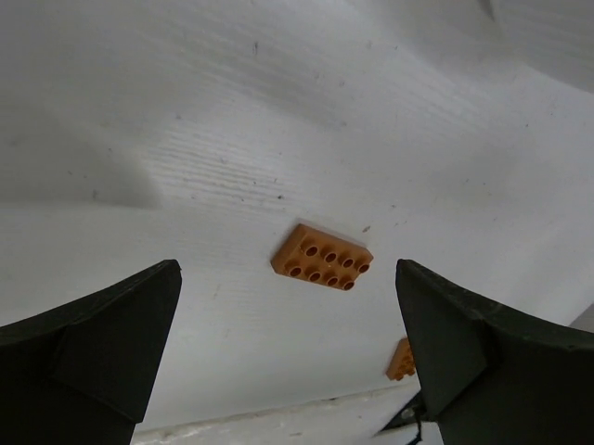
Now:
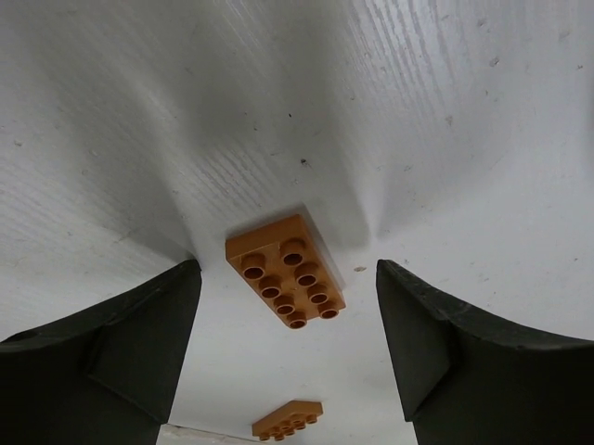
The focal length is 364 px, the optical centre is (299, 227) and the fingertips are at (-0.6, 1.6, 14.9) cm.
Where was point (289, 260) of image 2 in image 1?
[310, 252]
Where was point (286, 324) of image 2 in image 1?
[341, 289]
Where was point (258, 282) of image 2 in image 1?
[304, 274]
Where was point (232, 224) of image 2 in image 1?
[268, 252]
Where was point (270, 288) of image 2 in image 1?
[313, 274]
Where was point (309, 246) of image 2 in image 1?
[317, 238]
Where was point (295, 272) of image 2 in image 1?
[321, 256]
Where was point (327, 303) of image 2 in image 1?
[357, 262]
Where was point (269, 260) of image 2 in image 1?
[299, 259]
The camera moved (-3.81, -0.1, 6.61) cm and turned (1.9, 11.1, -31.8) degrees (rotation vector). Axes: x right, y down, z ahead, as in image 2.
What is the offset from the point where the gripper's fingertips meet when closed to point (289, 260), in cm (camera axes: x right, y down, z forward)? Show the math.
Match in image 1: (310, 252)
Lens distortion: small
Corrected for the turn = (310, 252) rotated by (-1.9, -11.1, 31.8) degrees = (224, 247)
Shift in x = 224 − 289 = -65 px
Pixels from centre = 224 − 299 = -75 px
Depth = (focal length × move right − pixels from centre × move ahead) / shift = (364 × (-3.81) − (-75) × 6.61) / (-65) = (-1386.84 − (-495.75)) / (-65) = -891.09 / (-65) = 13.7 cm
Right of the camera = (x − centre x) × depth / focal length = (289 − 299) × 13.7 / 364 = -0.4 cm
Down from the camera = (y − centre y) × depth / focal length = (260 − 227) × 13.7 / 364 = 1.2 cm
Offset = (right, down, depth) − fingertips = (-0.4, 1.2, 13.7) − (-0.6, 1.6, 14.9) = (0.2, -0.4, -1.2) cm
Is that point where the fingertips would close? maybe
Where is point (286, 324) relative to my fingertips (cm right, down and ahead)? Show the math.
Match in image 1: (341, 289)
Lens distortion: small
Corrected for the turn = (341, 289) rotated by (-1.9, -11.1, 31.8) degrees = (231, 295)
Shift in x = 231 − 286 = -55 px
Pixels from centre = 231 − 299 = -68 px
Depth = (focal length × move right − pixels from centre × move ahead) / shift = (364 × (-3.81) − (-68) × 6.61) / (-55) = (-1386.84 − (-449.48)) / (-55) = -937.36 / (-55) = 17.0 cm
Right of the camera = (x − centre x) × depth / focal length = (286 − 299) × 17.0 / 364 = -0.6 cm
Down from the camera = (y − centre y) × depth / focal length = (324 − 227) × 17.0 / 364 = 4.5 cm
Offset = (right, down, depth) − fingertips = (-0.6, 4.5, 17.0) − (-0.6, 1.6, 14.9) = (0.0, 2.9, 2.1) cm
Is that point where the fingertips would close? no
